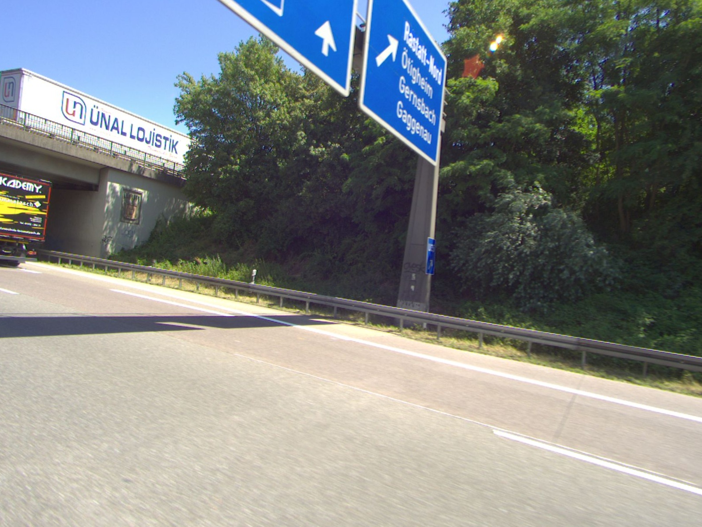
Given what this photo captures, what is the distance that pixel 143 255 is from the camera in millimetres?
27503

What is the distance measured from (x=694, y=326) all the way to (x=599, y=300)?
8.68 ft

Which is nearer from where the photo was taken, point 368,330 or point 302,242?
point 368,330

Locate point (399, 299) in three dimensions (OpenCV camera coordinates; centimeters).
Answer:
(176, 126, 1588)

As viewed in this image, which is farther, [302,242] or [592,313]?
[302,242]

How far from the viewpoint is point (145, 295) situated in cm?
1552

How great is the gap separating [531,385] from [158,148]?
1318 inches

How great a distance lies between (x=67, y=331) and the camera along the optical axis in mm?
7437

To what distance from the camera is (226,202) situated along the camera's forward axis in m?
27.2

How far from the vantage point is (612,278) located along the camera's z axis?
14468 millimetres

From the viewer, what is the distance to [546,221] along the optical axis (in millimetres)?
14789

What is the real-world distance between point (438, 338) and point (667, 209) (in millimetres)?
10569

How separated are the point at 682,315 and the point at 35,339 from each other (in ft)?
52.9

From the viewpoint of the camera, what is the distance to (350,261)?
2149 cm

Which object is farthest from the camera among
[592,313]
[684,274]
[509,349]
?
[684,274]

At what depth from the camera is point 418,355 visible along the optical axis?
33.5ft

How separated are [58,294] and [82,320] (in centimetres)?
485

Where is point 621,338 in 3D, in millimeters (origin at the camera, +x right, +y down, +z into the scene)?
(8123, 2173, 13008)

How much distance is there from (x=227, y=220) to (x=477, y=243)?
15.5 metres

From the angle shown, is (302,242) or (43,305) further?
(302,242)

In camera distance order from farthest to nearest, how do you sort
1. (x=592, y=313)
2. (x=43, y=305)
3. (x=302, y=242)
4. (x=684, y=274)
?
1. (x=302, y=242)
2. (x=684, y=274)
3. (x=592, y=313)
4. (x=43, y=305)

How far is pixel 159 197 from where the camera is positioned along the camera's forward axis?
3148 centimetres

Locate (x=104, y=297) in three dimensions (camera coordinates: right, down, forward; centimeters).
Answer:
(-746, 101, 1301)
